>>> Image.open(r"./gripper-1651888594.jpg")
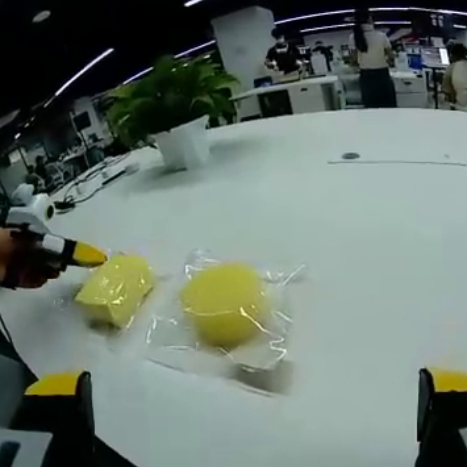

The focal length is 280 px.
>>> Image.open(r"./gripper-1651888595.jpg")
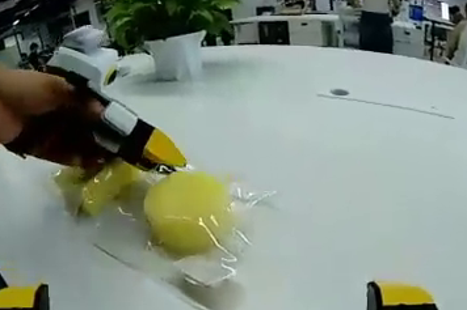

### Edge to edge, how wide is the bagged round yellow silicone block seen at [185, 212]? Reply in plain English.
About 0.078 m.

